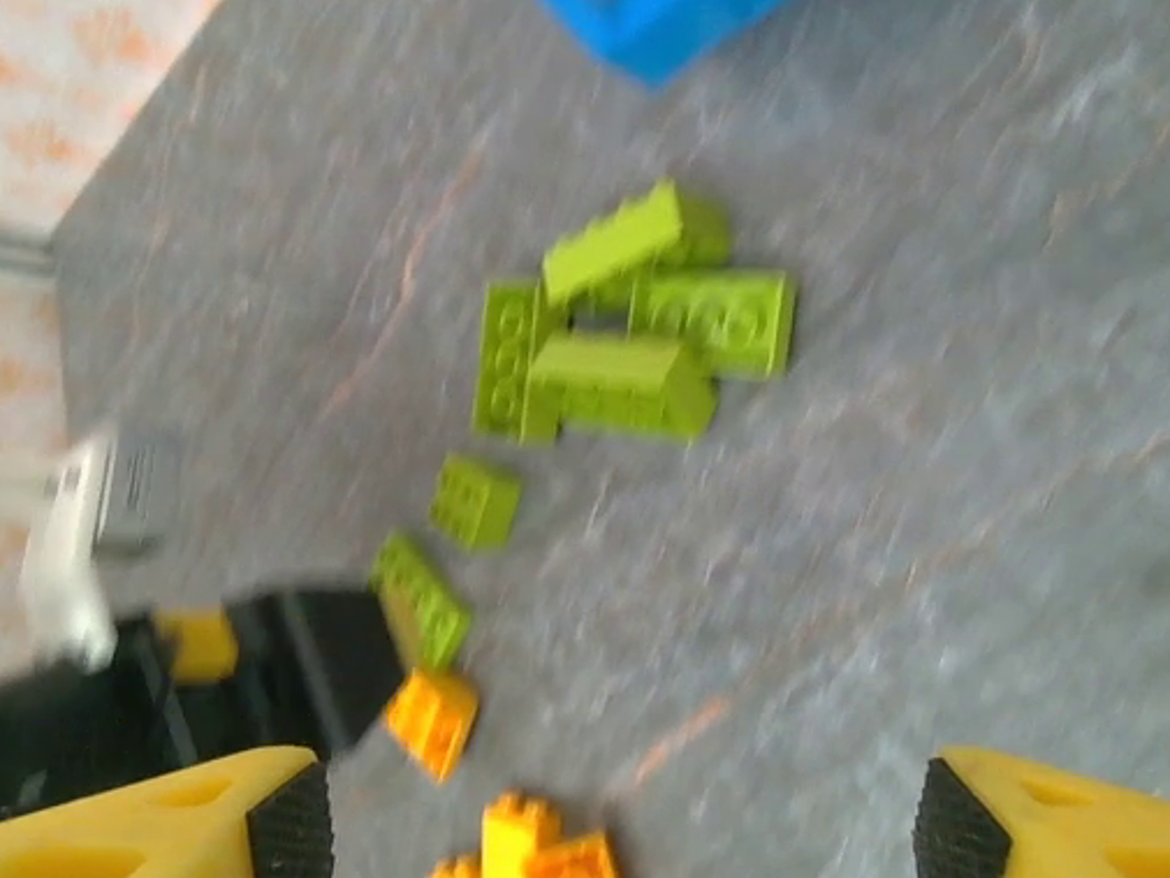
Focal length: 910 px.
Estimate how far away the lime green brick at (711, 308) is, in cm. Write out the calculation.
Actual size ≈ 3.3 cm
Edge pixels: (707, 367), (715, 272)
Apparent size = √((715 − 707)² + (367 − 272)²) = 95 px
Distance = focal length × actual size / apparent size = 910 × 3.3 / 95 = 31.6 cm
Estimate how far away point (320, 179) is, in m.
0.507
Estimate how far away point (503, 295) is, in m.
0.372
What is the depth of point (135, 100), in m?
0.688
